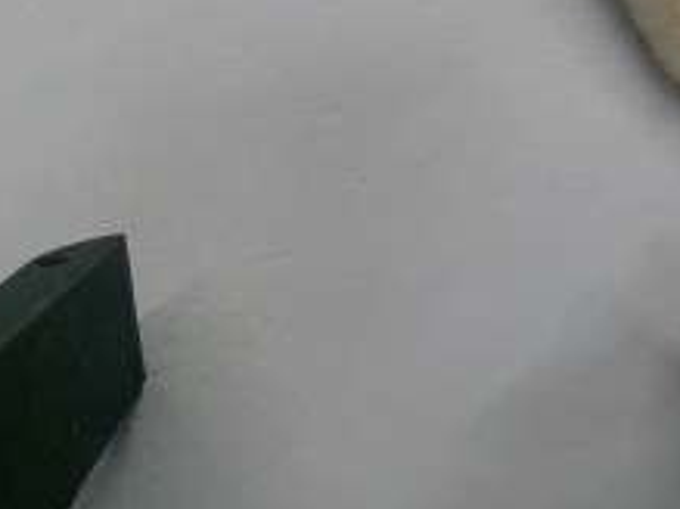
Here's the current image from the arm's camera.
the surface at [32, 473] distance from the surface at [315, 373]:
43mm
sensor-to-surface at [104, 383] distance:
83mm
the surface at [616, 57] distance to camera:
130mm
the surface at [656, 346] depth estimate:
102mm
